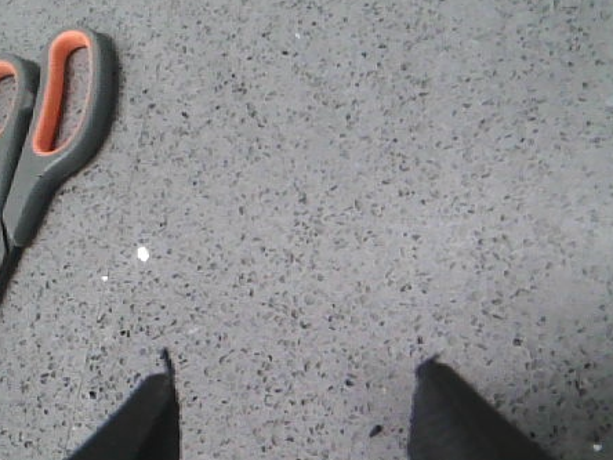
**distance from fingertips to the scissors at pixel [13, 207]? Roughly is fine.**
~21 cm.

